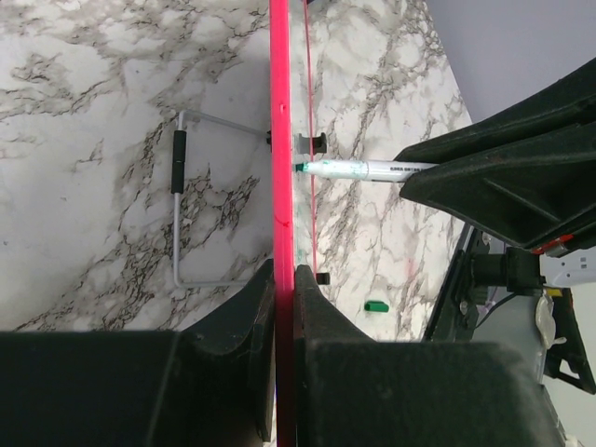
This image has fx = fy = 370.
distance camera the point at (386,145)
54.3cm

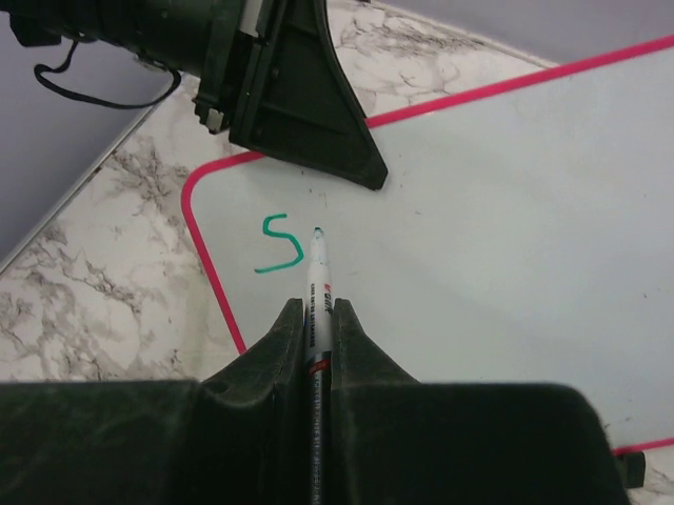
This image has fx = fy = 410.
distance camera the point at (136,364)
42.0cm

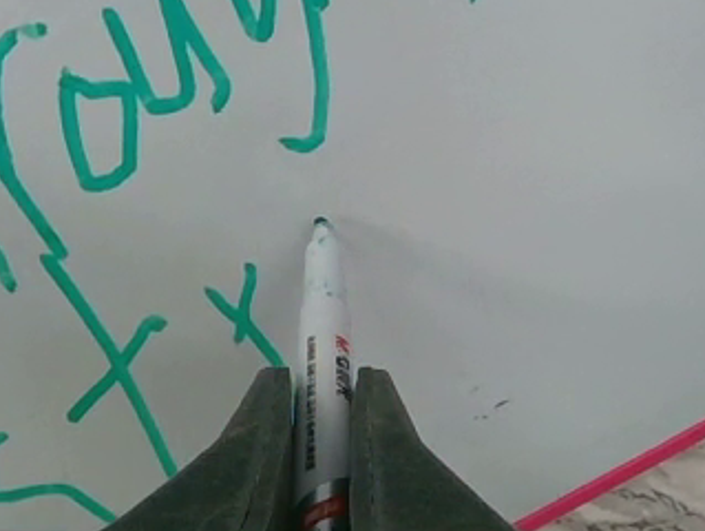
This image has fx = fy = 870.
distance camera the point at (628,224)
21.4cm

